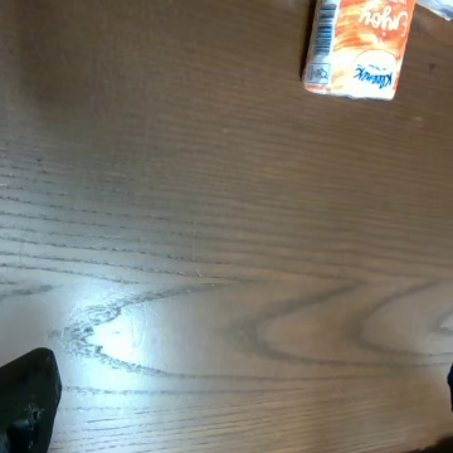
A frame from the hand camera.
Relative to the gripper, the orange box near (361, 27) is on the right.
Depth-wise, along the approach, the orange box lies in front of the fingers by 0.175 m.
